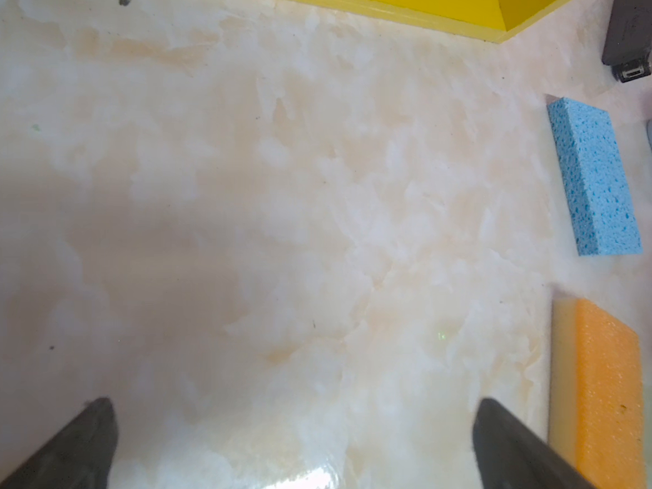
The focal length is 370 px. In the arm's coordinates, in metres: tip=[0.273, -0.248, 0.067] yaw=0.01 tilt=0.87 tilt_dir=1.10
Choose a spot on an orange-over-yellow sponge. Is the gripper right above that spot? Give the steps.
Orange-over-yellow sponge: at (596, 365)
Going straight down, the gripper lands at: (213, 387)
Offset right in the picture ≈ 0.241 m
Offset up in the picture ≈ -0.004 m
Picture right, in the arm's axes = (cos(yaw), sin(yaw)) = (cos(0.01), sin(0.01)) = (1.000, 0.010)
Picture up, in the arm's axes = (-sin(yaw), cos(yaw)) = (-0.010, 1.000)
Move = offset right * picture right + offset up * picture up = 0.241 * (1.000, 0.010) + (-0.004) * (-0.010, 1.000) = (0.241, -0.002) m
Target = tip + move = (0.273, -0.248) + (0.241, -0.002) = (0.514, -0.250) m
Distance to move = sqrt(0.241^2 + (-0.002)^2) = 0.241 m
Lined up (within 0.02 m)? 0.241 >= 0.02, so no
